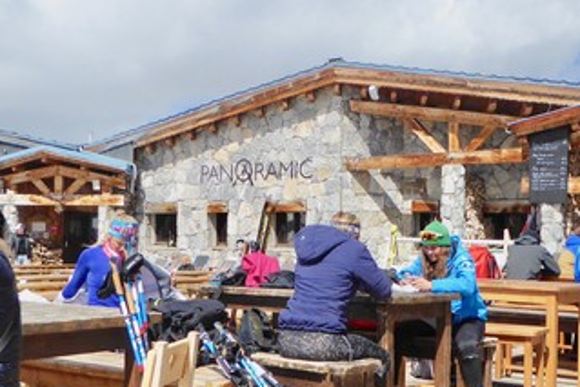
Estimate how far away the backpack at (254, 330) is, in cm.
466.8
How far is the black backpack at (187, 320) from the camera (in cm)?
384.0
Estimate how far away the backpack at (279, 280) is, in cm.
559.4
